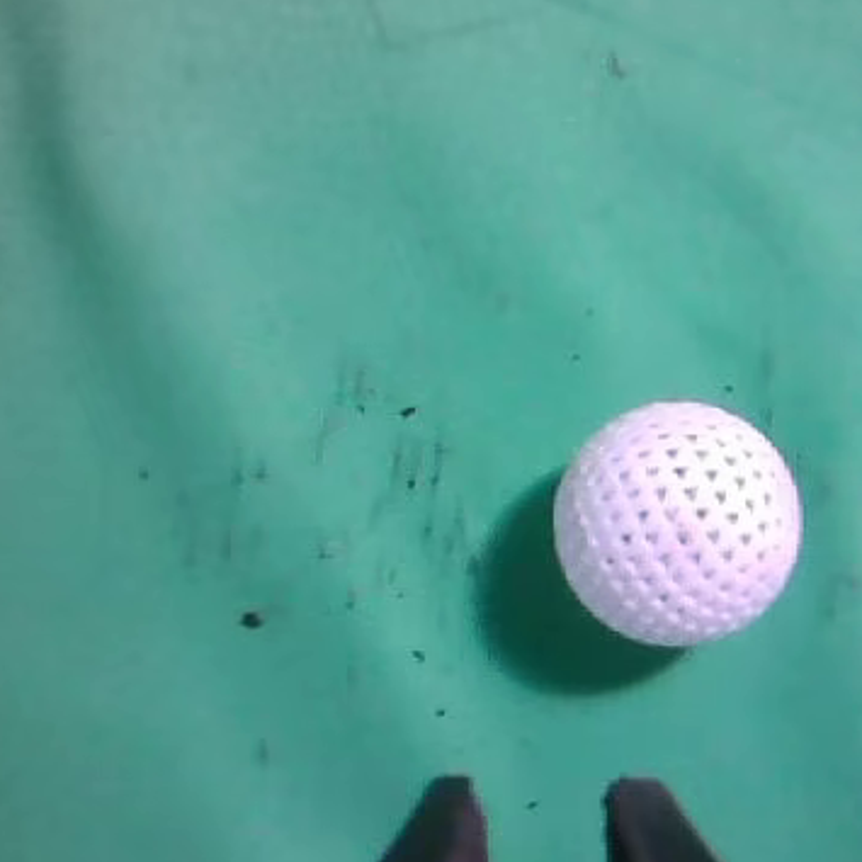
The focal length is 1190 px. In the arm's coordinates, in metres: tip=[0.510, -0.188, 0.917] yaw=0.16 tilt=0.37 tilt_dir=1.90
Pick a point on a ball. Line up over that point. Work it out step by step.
Ball: at (678, 525)
Spot straight below the gripper: (559, 625)
Gap right in the image ≈ 0.020 m
Gap up in the image ≈ 0.021 m
Image right, in the arm's axes = (cos(yaw), sin(yaw)) = (cos(0.16), sin(0.16)) = (0.987, 0.159)
Image up, in the arm's axes = (-sin(yaw), cos(yaw)) = (-0.159, 0.987)
Move = gap right * image right + gap up * image up = 0.020 * (0.987, 0.159) + 0.021 * (-0.159, 0.987) = (0.016, 0.024) m
New position = tip + move = (0.510, -0.188) + (0.016, 0.024) = (0.526, -0.164) m
Length of the move = sqrt(0.016^2 + 0.024^2) = 0.029 m
Lined up before the move (within 0.02 m)? 0.029 >= 0.02, so no
